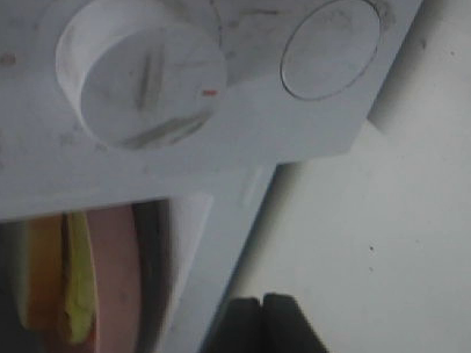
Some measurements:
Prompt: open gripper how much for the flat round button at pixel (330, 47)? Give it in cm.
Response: Edge to edge, the flat round button at pixel (330, 47) spans 3.5 cm.

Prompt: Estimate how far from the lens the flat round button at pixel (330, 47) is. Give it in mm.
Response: In this image, the depth of the flat round button at pixel (330, 47) is roughly 176 mm.

